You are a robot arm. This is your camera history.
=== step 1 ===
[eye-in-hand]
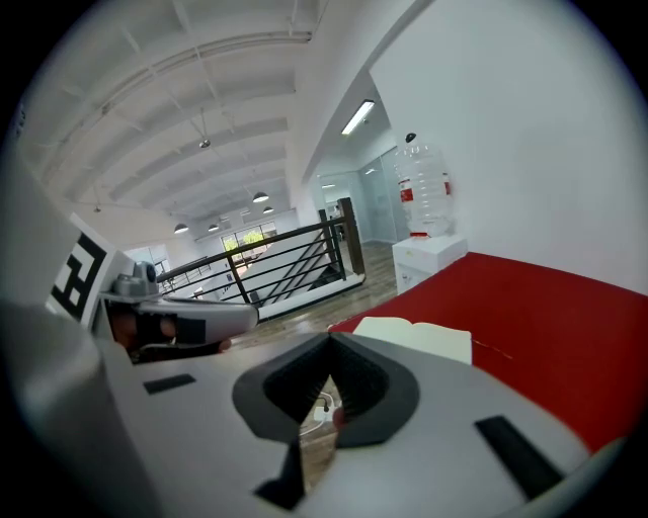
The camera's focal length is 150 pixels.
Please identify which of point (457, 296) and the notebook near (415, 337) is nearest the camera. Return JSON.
{"answer": "notebook near (415, 337)"}
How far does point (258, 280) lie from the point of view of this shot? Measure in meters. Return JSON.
{"answer_m": 2.26}
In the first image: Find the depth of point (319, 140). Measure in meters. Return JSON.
{"answer_m": 1.88}
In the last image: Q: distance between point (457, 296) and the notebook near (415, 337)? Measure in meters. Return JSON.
{"answer_m": 0.23}
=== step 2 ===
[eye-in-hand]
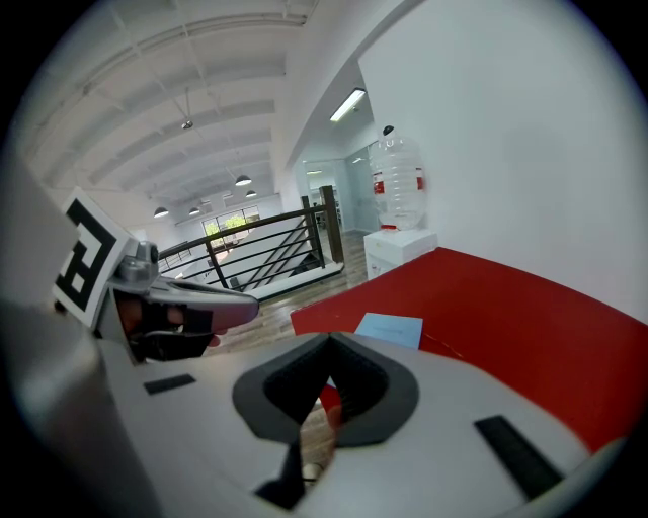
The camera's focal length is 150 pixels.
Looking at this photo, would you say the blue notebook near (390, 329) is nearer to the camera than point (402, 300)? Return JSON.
{"answer": true}
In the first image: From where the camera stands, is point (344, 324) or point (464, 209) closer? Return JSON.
{"answer": "point (344, 324)"}
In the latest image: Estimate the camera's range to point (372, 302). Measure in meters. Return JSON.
{"answer_m": 0.46}
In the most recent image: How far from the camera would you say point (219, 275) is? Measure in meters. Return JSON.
{"answer_m": 1.73}
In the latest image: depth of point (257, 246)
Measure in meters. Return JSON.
{"answer_m": 2.36}
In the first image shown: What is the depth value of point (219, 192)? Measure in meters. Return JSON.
{"answer_m": 4.87}
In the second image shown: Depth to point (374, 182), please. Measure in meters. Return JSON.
{"answer_m": 0.70}
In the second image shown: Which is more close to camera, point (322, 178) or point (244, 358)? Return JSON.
{"answer": "point (244, 358)"}
